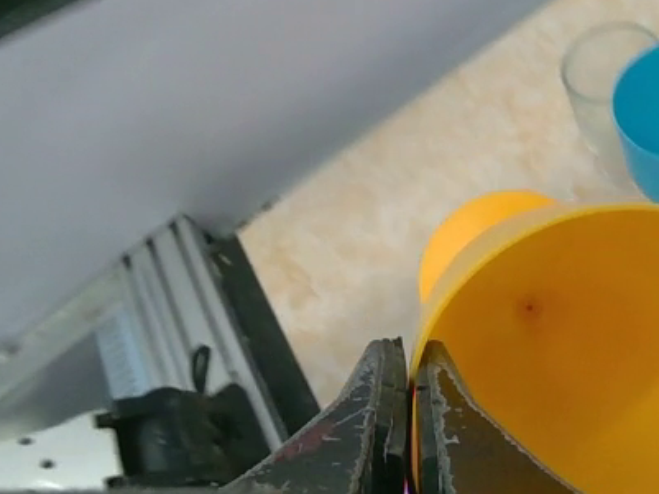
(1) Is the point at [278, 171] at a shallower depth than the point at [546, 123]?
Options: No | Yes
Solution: No
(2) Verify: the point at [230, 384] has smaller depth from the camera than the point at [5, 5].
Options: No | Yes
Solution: No
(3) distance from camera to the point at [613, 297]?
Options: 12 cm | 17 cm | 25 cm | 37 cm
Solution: 17 cm
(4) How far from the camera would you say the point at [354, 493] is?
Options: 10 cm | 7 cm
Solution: 7 cm
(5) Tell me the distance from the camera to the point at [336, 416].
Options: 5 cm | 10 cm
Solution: 10 cm
